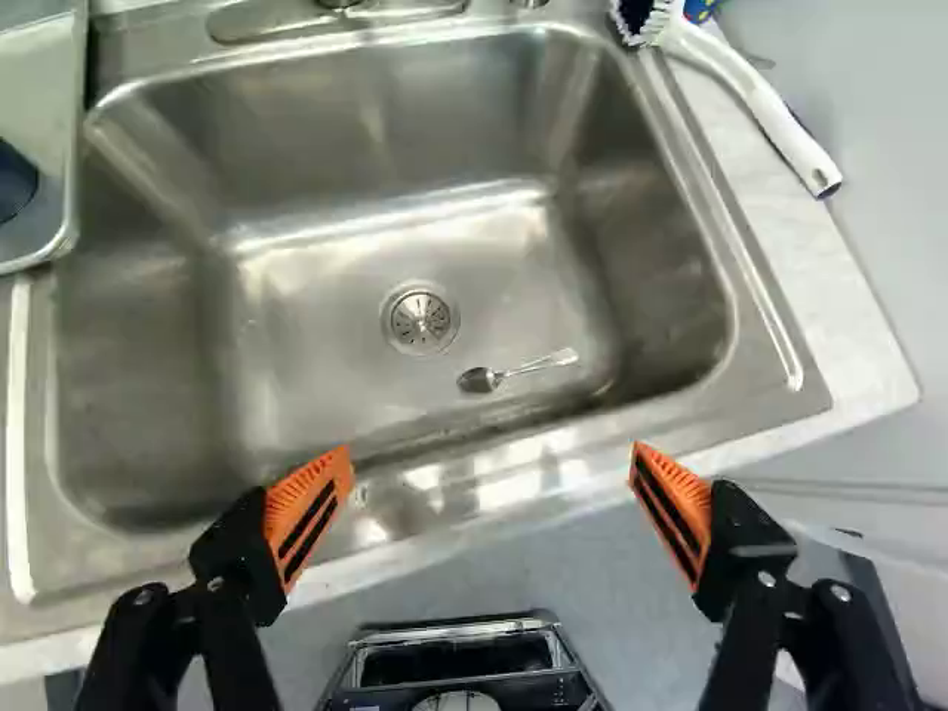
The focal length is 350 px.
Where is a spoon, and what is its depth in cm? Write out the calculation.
Location: (479, 381)
Opposite edges: (457, 385), (578, 360)
Size in pixels = sqrt((578 - 457)^2 + (385 - 360)^2) = 124 px
Real size ≈ 16.9 cm
Distance from the camera = focal length * real size / size in pixels = 350 * 16.9 / 124 = 47.7 cm
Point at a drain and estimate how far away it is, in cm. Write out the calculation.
Location: (419, 319)
Opposite edges: (384, 328), (457, 315)
Size in pixels = sqrt((457 - 384)^2 + (328 - 315)^2) = 74 px
Real size ≈ 10.2 cm
Distance from the camera = focal length * real size / size in pixels = 350 * 10.2 / 74 = 48.2 cm
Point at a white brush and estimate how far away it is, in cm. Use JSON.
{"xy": [653, 22], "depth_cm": 33.6}
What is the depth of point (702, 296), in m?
0.342
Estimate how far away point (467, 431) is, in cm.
45.7
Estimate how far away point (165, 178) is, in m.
0.373
